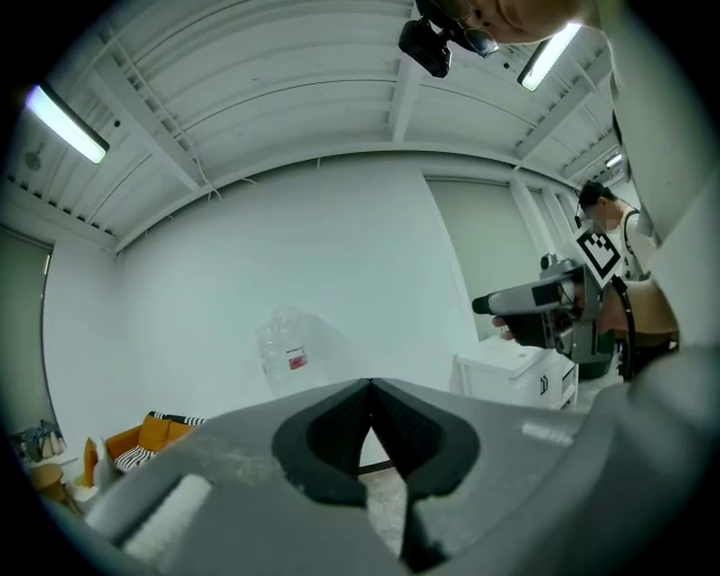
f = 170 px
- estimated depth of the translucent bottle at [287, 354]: 82.3 centimeters
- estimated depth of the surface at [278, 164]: 125.7 centimeters
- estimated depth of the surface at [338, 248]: 129.7 centimeters
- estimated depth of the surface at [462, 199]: 157.1 centimeters
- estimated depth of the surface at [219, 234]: 129.0 centimeters
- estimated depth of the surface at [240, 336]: 115.8 centimeters
